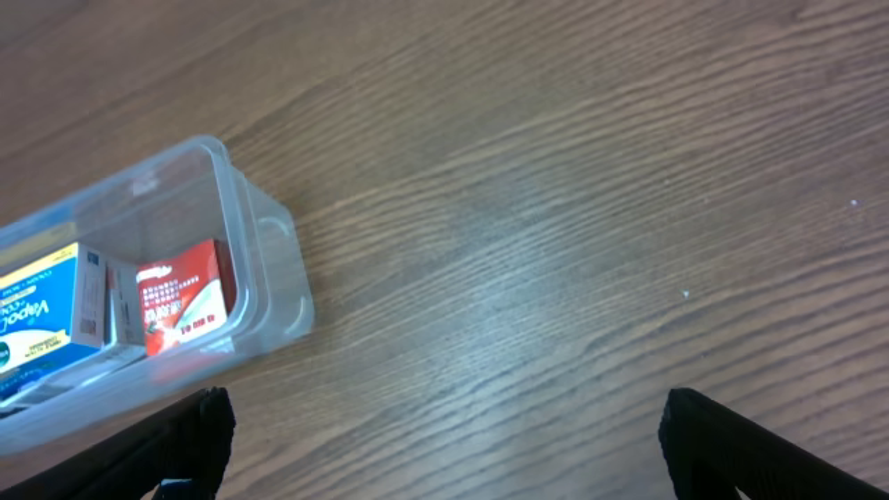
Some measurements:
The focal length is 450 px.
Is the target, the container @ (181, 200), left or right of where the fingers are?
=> Left.
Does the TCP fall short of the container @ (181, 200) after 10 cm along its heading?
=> Yep.
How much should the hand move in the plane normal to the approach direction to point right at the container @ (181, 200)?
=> 19.1 cm to the left and 3.3 cm down.
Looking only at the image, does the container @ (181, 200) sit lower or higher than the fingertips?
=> Higher.
